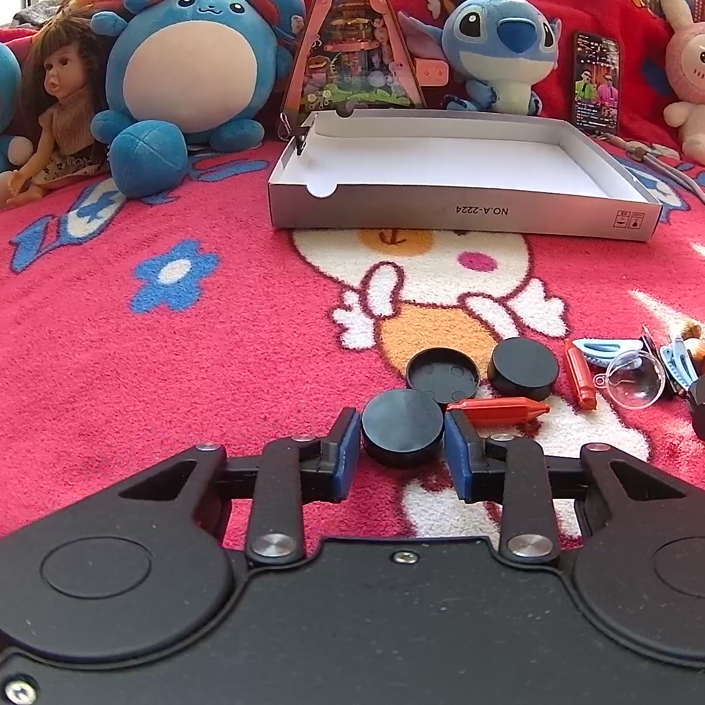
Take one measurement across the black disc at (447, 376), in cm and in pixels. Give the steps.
Physical span ≈ 3.3 cm
Opposite edges: (413, 356), (475, 393)
Span in the image = √((475 - 413)² + (393 - 356)²) = 72 px
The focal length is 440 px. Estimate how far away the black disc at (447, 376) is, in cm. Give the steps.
Depth = focal length · physical span / span in the image = 440 · 3.3 / 72 = 20.2 cm
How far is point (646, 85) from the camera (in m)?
0.553
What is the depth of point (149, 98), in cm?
35.3
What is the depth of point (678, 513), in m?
0.060
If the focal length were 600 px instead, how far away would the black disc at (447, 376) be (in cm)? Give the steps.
Depth = focal length · physical span / span in the image = 600 · 3.3 / 72 = 27.5 cm
